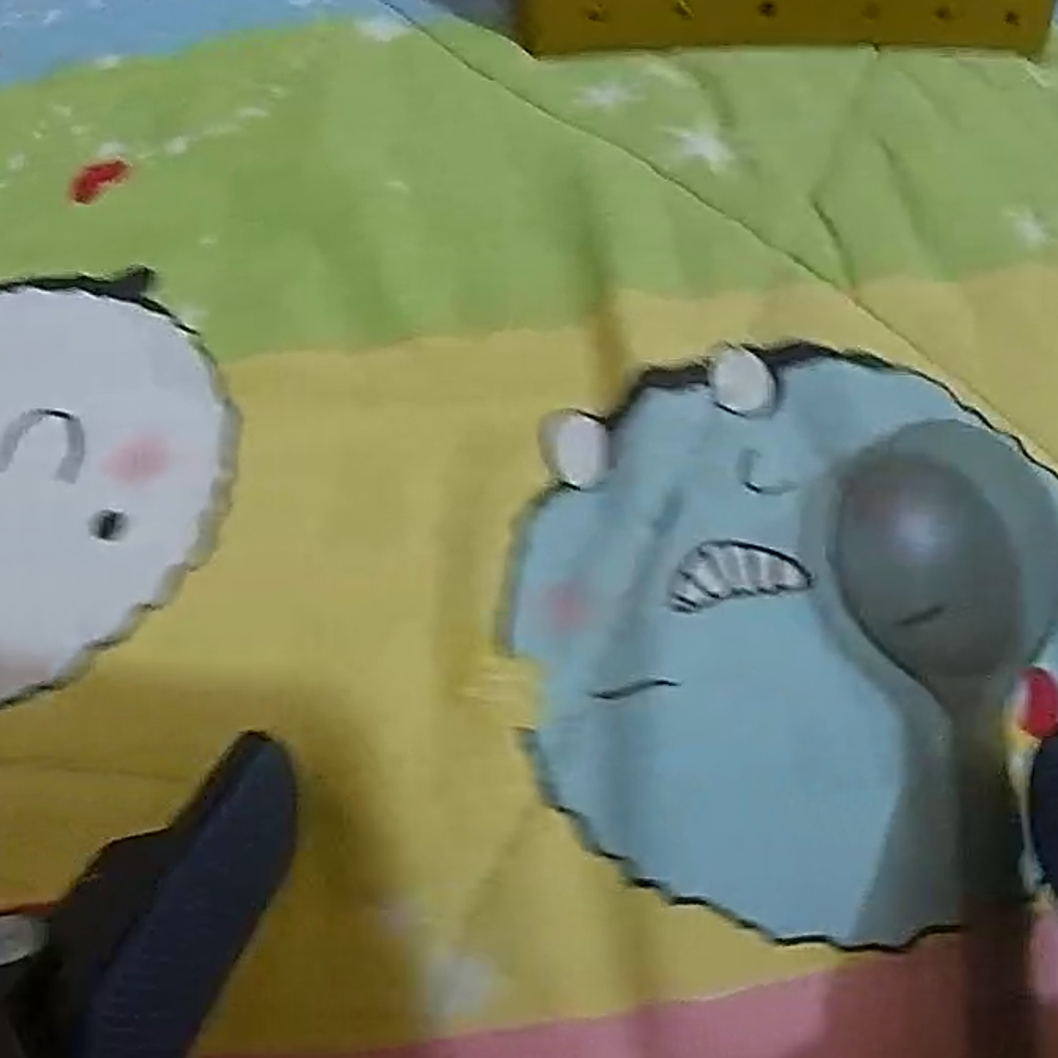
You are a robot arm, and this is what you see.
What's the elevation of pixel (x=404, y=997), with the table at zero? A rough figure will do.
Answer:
Its height is 0 inches.
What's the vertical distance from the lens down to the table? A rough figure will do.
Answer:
The camera is at 5 inches.
